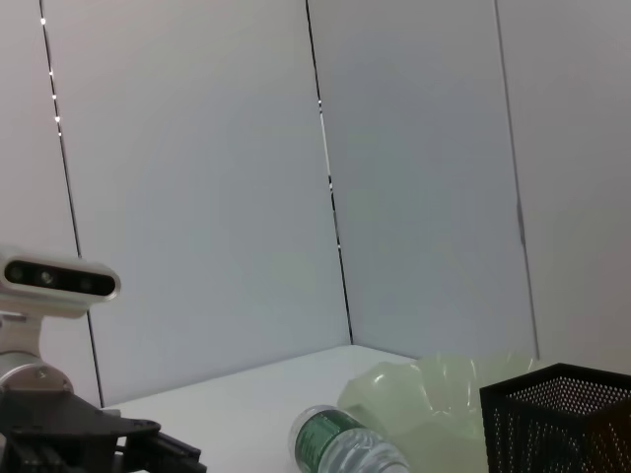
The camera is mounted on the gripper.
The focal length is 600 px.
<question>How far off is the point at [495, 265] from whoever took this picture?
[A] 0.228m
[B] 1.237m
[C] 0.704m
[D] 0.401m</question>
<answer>C</answer>
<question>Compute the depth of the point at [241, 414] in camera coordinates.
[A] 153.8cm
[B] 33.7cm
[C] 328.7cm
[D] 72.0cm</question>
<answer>D</answer>
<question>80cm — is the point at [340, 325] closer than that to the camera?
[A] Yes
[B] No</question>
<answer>B</answer>
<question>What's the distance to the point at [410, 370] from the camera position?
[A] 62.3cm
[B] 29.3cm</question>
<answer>A</answer>
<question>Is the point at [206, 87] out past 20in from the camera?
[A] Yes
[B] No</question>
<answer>A</answer>
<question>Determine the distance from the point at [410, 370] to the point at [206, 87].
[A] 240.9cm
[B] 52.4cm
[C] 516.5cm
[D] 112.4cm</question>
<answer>B</answer>
